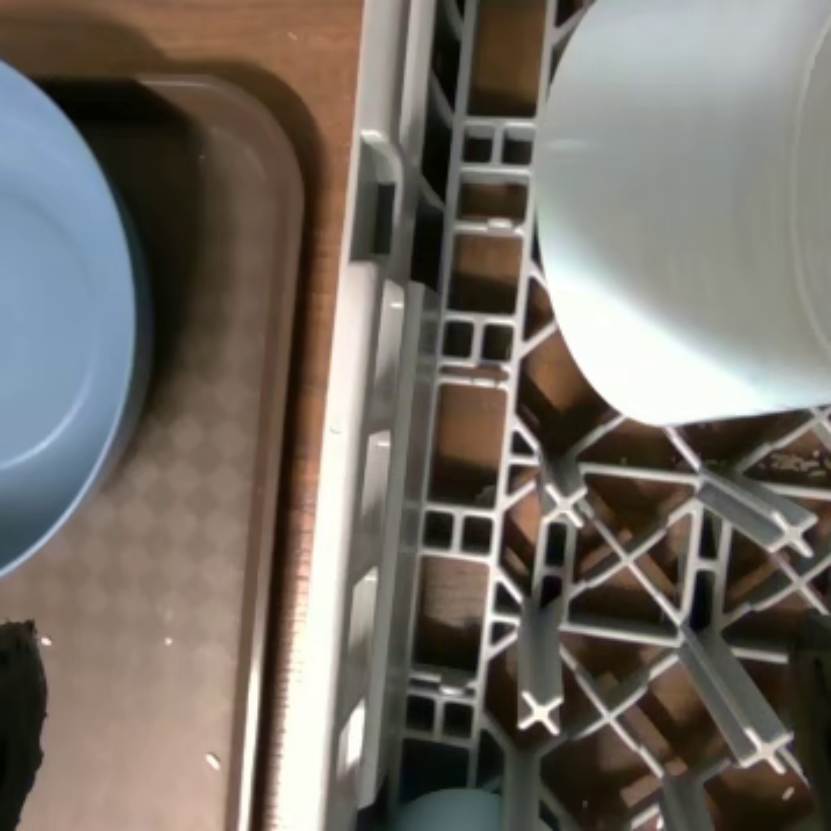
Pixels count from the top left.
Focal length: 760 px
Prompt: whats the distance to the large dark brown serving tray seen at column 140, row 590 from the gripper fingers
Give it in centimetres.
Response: 23.4 centimetres

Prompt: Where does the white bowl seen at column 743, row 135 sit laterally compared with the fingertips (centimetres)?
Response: right: 6.8 centimetres

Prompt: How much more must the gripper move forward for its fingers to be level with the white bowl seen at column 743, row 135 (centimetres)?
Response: 8.6 centimetres

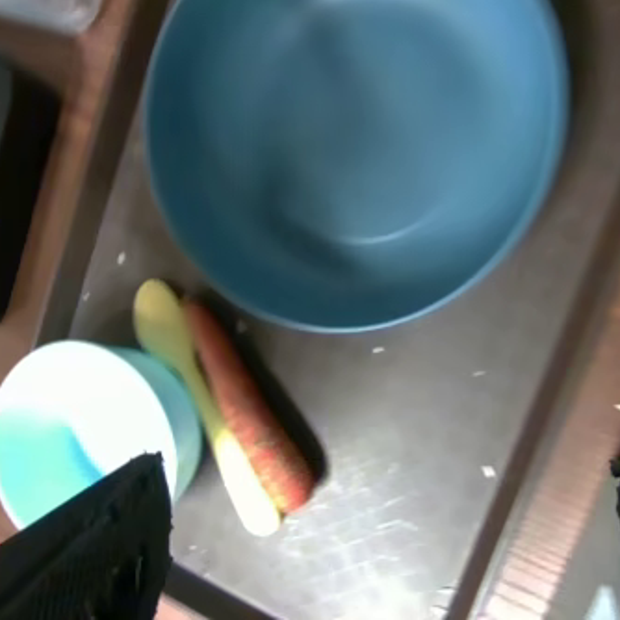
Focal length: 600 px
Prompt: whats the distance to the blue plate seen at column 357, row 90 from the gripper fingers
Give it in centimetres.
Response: 26.4 centimetres

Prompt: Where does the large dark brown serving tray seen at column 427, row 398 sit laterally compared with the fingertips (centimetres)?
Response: right: 2.3 centimetres

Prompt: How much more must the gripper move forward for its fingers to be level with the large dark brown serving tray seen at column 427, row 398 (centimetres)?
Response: 19.2 centimetres

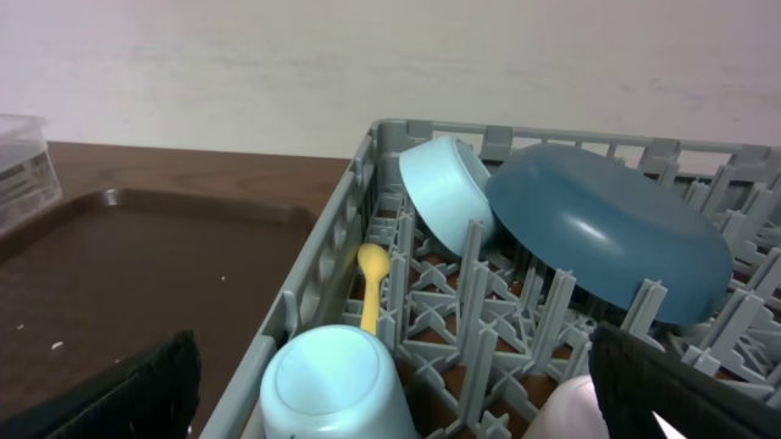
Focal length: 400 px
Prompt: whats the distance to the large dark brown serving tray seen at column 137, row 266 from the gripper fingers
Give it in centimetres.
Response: 37.2 centimetres

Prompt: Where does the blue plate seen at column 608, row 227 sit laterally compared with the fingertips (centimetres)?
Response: right: 14.7 centimetres

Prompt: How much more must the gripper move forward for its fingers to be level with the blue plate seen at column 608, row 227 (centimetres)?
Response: 16.7 centimetres

